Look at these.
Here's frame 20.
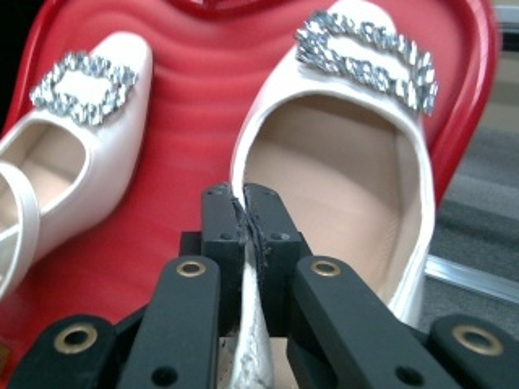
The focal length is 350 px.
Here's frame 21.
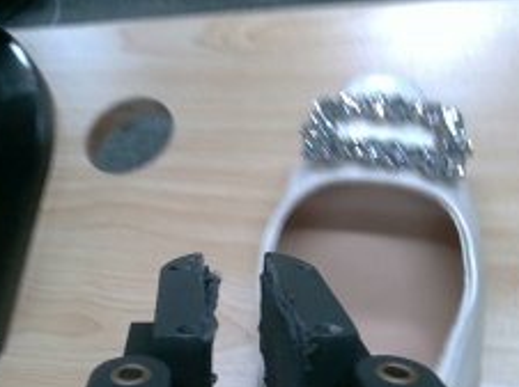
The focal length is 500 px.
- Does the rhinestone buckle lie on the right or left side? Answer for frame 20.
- Left.
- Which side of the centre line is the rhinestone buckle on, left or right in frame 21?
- Right.
